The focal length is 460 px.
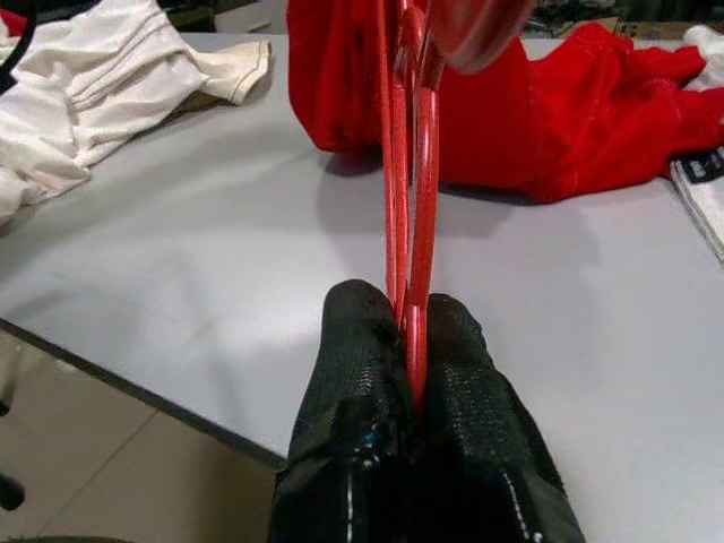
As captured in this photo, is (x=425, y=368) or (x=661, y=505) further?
(x=661, y=505)

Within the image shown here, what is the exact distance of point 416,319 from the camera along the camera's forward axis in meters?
0.074

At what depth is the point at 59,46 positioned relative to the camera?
1.592 ft

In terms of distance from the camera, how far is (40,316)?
276 millimetres

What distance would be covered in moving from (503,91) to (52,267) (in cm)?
31.4

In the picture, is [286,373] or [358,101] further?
[358,101]

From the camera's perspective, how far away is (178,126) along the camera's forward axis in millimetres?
524

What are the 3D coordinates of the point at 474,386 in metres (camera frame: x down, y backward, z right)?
(0.017, -0.063, 0.016)

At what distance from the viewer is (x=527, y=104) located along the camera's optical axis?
0.259 meters

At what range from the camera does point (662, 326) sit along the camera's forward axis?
22.2 centimetres

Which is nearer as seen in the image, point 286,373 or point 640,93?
point 286,373

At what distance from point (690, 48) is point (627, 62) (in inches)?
2.32

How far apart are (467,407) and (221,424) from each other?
171 mm

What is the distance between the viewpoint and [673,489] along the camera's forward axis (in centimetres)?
16.4

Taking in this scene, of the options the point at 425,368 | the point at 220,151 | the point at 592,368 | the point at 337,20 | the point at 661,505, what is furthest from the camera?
the point at 220,151

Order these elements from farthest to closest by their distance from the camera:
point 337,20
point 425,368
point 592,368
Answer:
point 337,20 → point 592,368 → point 425,368

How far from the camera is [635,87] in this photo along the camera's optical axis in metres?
0.358

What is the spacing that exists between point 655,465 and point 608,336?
0.065 metres

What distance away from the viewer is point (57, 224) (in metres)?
0.369

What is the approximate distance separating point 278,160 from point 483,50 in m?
0.379

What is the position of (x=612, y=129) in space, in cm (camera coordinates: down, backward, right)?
(-9.6, -32.0, 17.8)

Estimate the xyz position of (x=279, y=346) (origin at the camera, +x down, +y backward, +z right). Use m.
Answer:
(0.042, -0.237, -0.041)

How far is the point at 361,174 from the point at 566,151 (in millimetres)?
153
